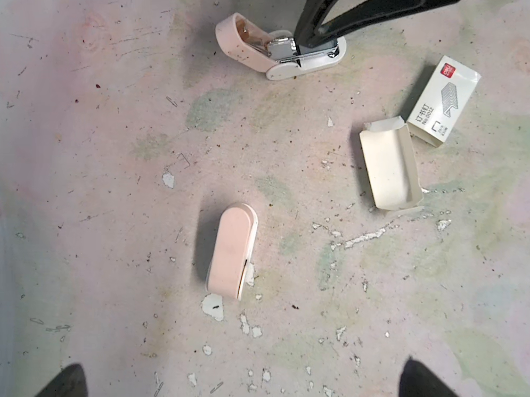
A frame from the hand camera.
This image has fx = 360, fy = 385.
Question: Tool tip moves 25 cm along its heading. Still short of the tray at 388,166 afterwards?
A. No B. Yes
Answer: A

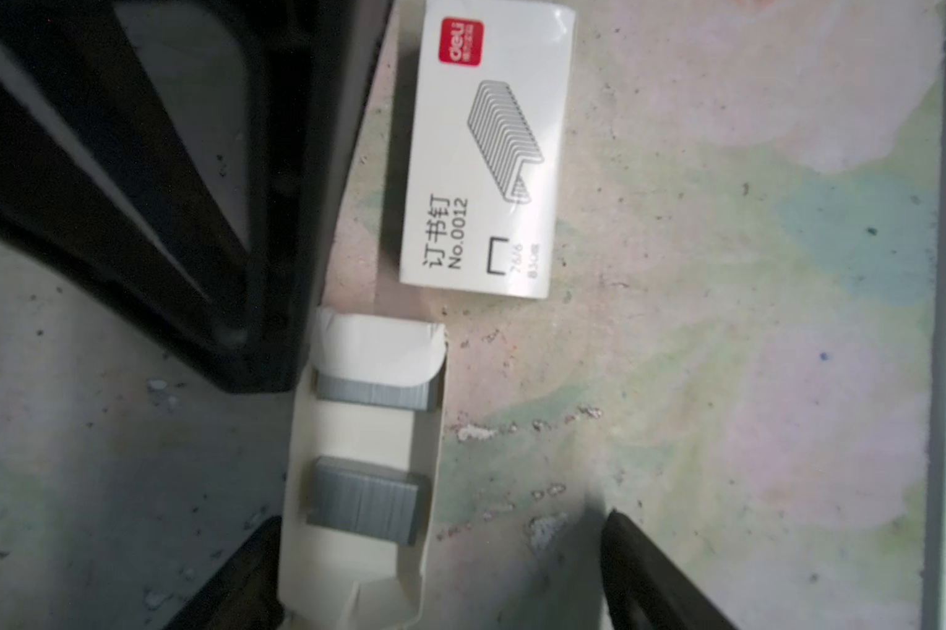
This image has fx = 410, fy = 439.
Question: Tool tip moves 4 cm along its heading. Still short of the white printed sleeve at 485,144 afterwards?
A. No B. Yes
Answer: A

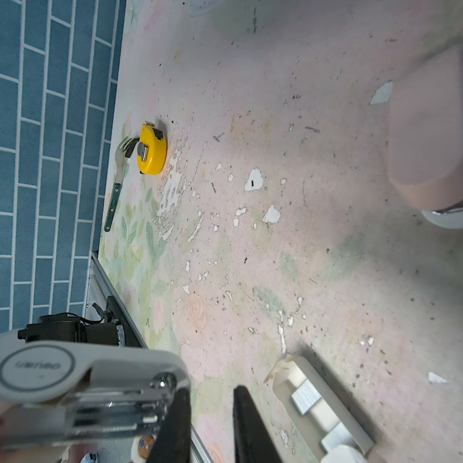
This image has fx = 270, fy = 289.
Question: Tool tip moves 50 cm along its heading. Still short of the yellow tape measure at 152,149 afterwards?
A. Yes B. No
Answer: B

